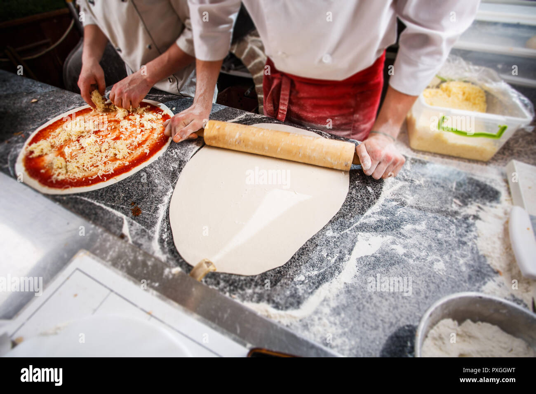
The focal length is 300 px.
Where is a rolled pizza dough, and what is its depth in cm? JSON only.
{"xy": [251, 207], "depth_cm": 51.4}
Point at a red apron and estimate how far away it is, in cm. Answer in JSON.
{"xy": [326, 100], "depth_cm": 67.1}
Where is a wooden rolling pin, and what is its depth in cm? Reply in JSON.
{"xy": [281, 144], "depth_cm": 56.9}
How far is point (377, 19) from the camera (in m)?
0.512
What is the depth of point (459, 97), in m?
0.940
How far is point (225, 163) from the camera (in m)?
0.586
